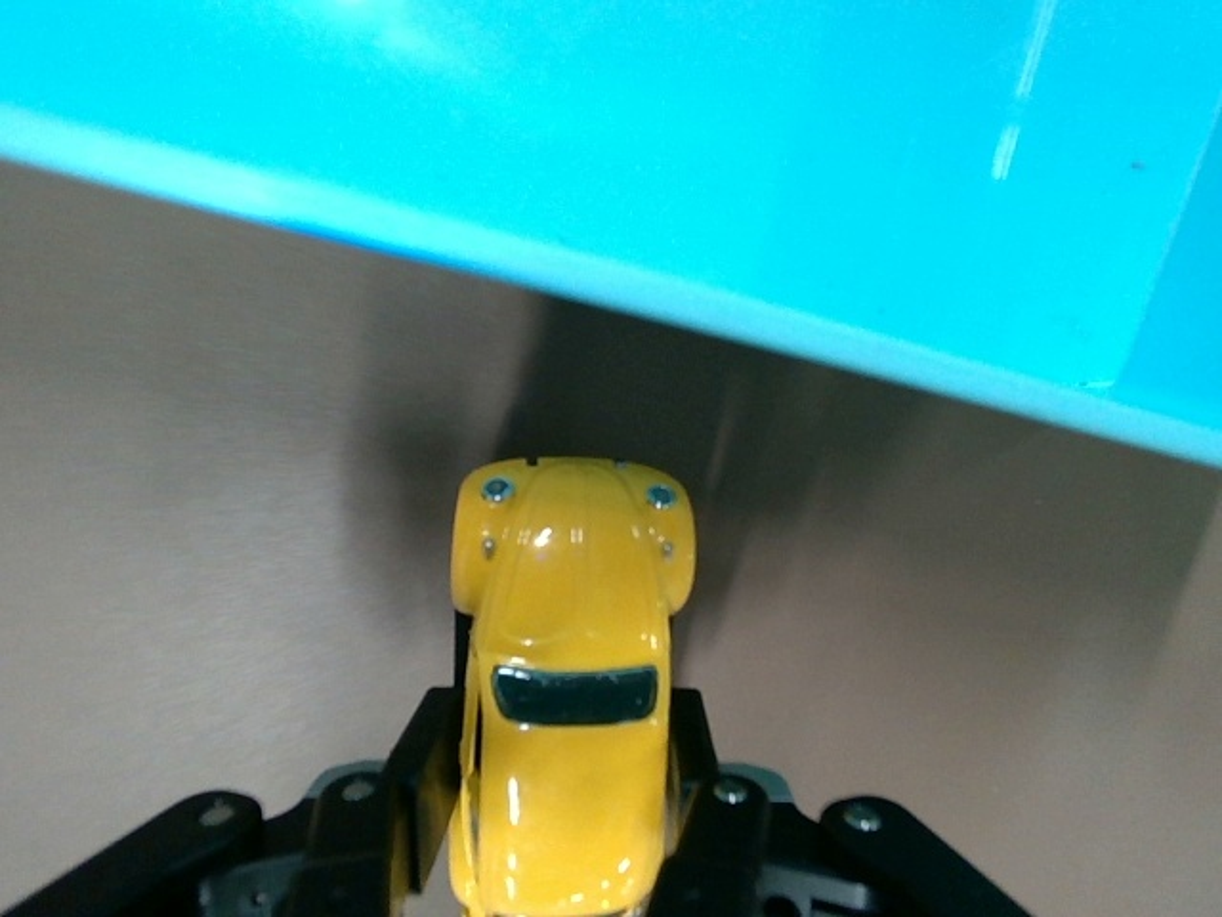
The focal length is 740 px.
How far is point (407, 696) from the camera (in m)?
0.18
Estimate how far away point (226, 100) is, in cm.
14.5
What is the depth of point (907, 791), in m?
0.21
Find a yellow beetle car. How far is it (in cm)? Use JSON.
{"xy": [575, 549], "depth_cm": 13.8}
